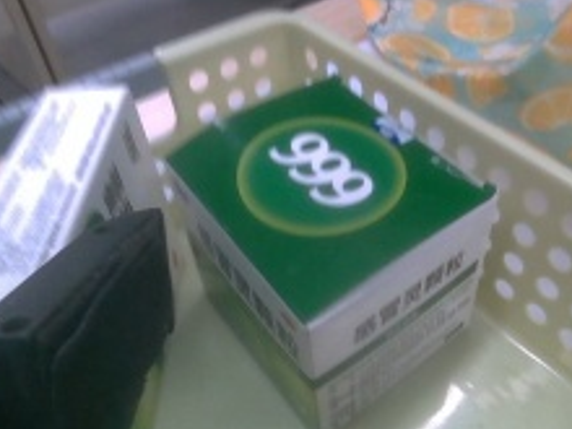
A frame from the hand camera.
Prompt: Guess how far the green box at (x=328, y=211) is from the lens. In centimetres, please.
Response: ~17.0 cm

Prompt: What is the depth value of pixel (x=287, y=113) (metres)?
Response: ~0.204 m

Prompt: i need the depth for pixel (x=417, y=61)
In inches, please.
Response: ~13.9 in

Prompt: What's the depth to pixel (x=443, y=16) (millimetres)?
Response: ~392 mm

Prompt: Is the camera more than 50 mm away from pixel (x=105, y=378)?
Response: yes

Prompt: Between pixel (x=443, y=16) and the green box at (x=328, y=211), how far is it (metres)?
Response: ~0.281 m

